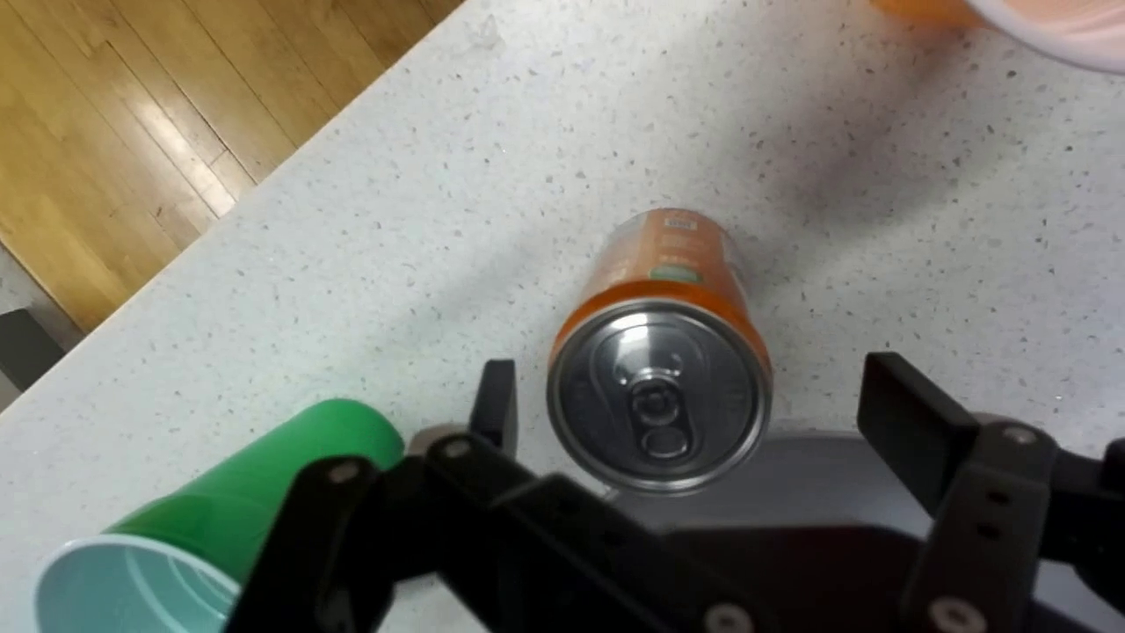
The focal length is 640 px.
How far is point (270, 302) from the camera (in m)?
0.279
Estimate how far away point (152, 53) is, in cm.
121.4
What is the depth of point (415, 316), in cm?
27.0
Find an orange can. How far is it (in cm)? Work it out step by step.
Location: (662, 374)
Endpoints: (548, 380), (754, 328)
Apparent size = sqrt((754 - 548)^2 + (380 - 328)^2) = 212 px
True size: about 5.1 cm
Distance = focal length * true size / apparent size = 640 * 5.1 / 212 = 15.4 cm
